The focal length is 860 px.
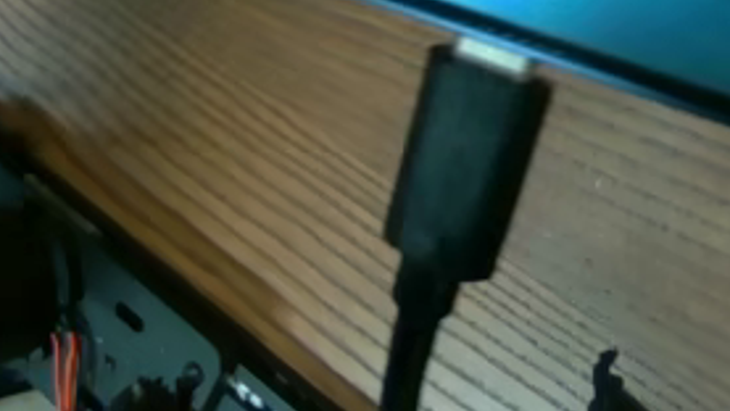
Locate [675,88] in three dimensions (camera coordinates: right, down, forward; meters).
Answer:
(0.024, -0.009, 0.065)

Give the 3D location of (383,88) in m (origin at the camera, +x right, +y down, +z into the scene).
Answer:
(0.007, -0.043, 0.309)

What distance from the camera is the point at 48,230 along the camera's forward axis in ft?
1.126

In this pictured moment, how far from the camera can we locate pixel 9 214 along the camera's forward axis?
34.0 cm

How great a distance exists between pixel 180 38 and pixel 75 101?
6.4 cm

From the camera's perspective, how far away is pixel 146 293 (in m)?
0.333

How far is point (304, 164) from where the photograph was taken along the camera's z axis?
327 millimetres

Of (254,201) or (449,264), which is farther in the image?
(254,201)

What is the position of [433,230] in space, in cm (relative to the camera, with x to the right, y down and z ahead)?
(0.7, 0.2, 8.6)

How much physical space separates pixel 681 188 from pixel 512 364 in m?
0.083

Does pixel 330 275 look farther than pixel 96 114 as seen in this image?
No

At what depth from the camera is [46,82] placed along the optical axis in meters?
0.384

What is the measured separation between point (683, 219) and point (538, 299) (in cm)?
5.5

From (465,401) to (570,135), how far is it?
0.100 metres

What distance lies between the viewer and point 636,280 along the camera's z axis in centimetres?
27.4

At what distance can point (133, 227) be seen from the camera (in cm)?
36.8

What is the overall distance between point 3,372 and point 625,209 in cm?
24.1

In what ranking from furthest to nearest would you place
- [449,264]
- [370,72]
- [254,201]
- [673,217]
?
[254,201], [370,72], [673,217], [449,264]

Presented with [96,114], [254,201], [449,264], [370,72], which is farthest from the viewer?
[96,114]

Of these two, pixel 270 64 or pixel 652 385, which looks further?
pixel 270 64

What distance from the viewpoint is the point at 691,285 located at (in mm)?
267

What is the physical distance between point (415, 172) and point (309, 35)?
0.245m

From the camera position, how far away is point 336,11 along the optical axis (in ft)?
1.033
